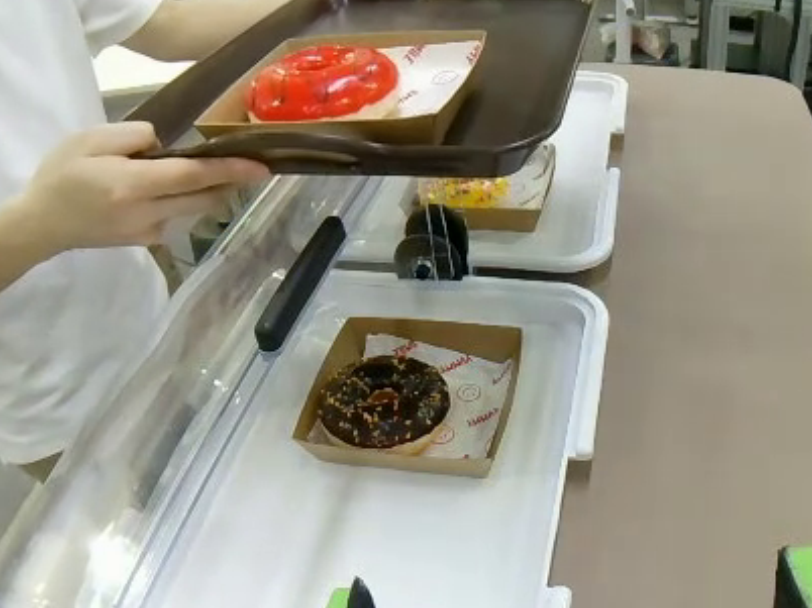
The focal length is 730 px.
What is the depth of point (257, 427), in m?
0.530
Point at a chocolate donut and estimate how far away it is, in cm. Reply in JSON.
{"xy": [386, 402], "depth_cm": 51.1}
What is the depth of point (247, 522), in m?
0.469
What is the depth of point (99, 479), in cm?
29.4
